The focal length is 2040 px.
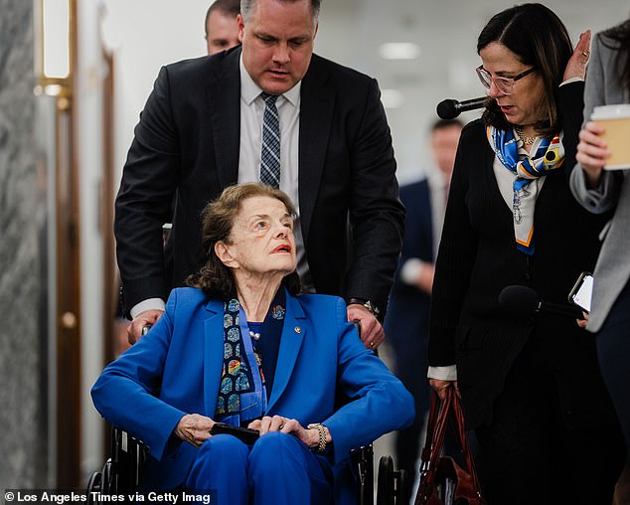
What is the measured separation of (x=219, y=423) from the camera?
507cm

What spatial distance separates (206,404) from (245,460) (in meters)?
0.39

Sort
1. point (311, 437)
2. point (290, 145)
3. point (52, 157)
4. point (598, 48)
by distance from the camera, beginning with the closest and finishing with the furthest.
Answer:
point (598, 48), point (311, 437), point (290, 145), point (52, 157)

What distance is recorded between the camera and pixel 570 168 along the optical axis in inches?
191

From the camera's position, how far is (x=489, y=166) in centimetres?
539

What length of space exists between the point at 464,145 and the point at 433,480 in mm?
913

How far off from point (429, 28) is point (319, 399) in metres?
6.33

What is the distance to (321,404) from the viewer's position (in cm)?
535

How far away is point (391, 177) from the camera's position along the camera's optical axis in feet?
20.3

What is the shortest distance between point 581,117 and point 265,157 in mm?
1305

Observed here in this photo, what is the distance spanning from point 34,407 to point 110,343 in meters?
7.18

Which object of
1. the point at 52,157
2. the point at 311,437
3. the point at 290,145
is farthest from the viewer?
the point at 52,157

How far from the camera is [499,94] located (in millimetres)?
5204

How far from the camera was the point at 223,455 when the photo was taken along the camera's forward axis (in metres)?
4.85

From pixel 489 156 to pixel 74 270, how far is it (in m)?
5.90

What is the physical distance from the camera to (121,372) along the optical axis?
17.3ft

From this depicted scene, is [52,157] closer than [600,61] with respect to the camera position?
No

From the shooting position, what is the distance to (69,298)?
11.0m

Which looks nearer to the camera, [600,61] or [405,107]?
[600,61]

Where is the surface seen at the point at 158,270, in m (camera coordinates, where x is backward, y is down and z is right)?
(-5.94, 0.05, -0.46)

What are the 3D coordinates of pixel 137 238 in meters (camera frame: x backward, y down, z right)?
(-5.96, -0.04, -0.52)

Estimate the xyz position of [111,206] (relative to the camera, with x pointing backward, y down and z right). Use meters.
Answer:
(-12.01, -0.27, -1.20)

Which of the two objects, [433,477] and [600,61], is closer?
[600,61]
